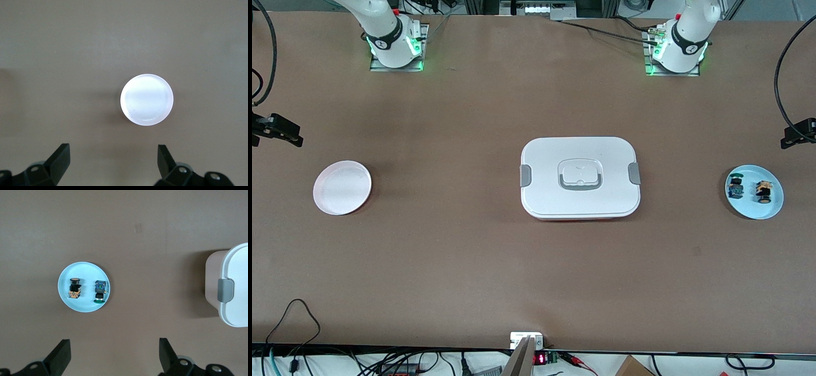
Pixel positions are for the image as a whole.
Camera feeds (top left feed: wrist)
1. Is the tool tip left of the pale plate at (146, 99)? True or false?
True
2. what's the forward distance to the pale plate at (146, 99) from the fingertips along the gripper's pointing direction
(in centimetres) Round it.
About 38cm along the axis.
